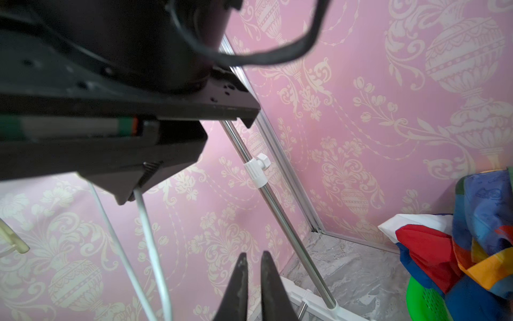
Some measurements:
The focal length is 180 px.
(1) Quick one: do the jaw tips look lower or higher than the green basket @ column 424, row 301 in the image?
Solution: higher
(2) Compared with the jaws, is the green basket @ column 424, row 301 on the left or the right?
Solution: right
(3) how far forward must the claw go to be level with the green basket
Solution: ~0.103 meters
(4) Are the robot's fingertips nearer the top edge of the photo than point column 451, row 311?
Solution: yes
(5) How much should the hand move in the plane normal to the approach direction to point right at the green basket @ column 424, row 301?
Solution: 0.284 meters to the right; 0.247 meters down
